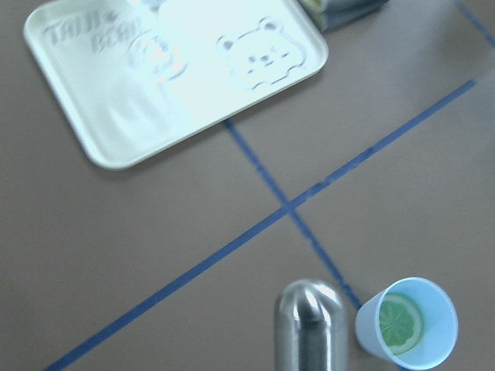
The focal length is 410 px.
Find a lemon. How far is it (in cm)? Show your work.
Pixel: (399, 313)
Edge pixels: (398, 294), (403, 352)
Span in pixels = sqrt((403 - 398)^2 + (352 - 294)^2) = 58 px
Real span: about 5.7 cm
Distance = focal length * real span / span in pixels = 410 * 5.7 / 58 = 40.3 cm
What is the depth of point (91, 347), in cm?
38.0
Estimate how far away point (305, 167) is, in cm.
47.2
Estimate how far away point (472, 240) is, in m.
0.482
